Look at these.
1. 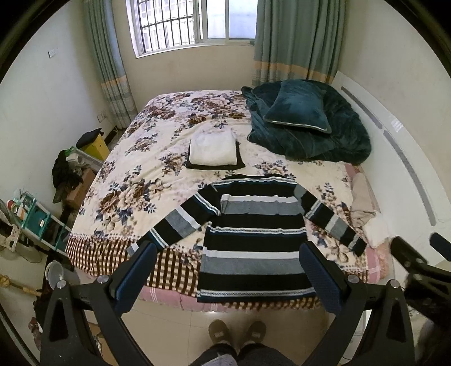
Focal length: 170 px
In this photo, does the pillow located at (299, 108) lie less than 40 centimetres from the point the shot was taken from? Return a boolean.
false
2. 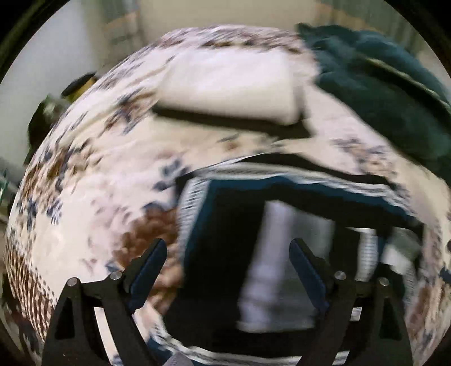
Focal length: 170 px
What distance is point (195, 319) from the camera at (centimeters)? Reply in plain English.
From the viewpoint of this photo, point (195, 319) is 16.6 centimetres away.
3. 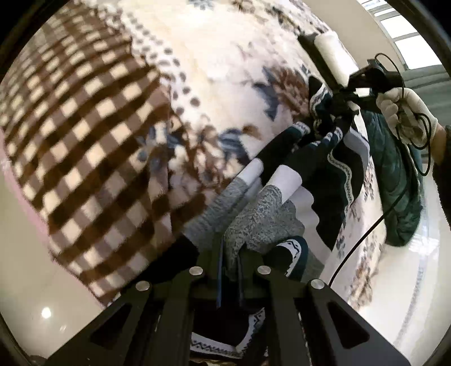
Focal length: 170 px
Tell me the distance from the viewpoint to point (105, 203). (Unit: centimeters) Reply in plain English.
The distance between the lens and point (105, 203) is 10.7 centimetres.
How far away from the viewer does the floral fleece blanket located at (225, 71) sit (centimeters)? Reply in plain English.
Measured from the camera, the floral fleece blanket located at (225, 71) is 16.8 centimetres away.
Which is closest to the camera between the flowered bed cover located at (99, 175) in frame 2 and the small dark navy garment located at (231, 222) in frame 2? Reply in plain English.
Of the flowered bed cover located at (99, 175) in frame 2 and the small dark navy garment located at (231, 222) in frame 2, the camera is closer to the small dark navy garment.
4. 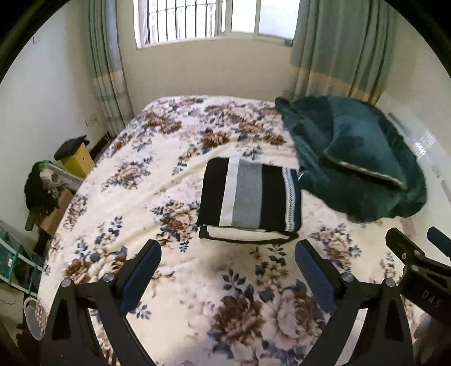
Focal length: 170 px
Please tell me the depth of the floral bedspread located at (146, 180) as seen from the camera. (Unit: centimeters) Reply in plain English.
The distance from the camera to the floral bedspread located at (146, 180) is 64.2 centimetres.
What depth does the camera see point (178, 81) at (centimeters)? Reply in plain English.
From the viewpoint of this photo, point (178, 81) is 127.4 centimetres away.
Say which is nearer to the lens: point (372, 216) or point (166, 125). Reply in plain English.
Between point (372, 216) and point (166, 125), the one more in the foreground is point (372, 216).
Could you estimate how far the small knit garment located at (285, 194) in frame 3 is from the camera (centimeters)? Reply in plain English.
In camera coordinates, the small knit garment located at (285, 194) in frame 3 has a depth of 14.6 centimetres.
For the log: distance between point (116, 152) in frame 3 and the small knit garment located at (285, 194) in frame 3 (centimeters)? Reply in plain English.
The Euclidean distance from point (116, 152) in frame 3 to the small knit garment located at (285, 194) in frame 3 measures 14.6 centimetres.
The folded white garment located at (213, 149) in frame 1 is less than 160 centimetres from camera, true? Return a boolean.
true
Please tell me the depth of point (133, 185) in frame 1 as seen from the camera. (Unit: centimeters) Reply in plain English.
The depth of point (133, 185) in frame 1 is 85.7 centimetres.
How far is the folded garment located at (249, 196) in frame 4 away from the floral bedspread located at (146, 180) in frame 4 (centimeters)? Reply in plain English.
The segment joining the folded garment located at (249, 196) in frame 4 and the floral bedspread located at (146, 180) in frame 4 has a length of 42.7 centimetres.
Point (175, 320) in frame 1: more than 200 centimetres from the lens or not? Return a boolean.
false
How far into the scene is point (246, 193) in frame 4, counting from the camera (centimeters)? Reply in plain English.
Point (246, 193) in frame 4 appears at a camera distance of 46.2 centimetres.
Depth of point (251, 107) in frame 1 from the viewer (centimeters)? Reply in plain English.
Measured from the camera, point (251, 107) in frame 1 is 121.2 centimetres away.
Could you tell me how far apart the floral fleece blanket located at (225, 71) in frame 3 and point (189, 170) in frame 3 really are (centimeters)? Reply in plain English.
A straight line from the floral fleece blanket located at (225, 71) in frame 3 to point (189, 170) in frame 3 would be 13.1 centimetres long.
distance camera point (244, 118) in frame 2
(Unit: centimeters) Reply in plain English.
Along the camera's viewing axis, point (244, 118) in frame 2 is 29.4 centimetres out.
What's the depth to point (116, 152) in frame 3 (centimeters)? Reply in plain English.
The range from the camera to point (116, 152) in frame 3 is 11.3 centimetres.
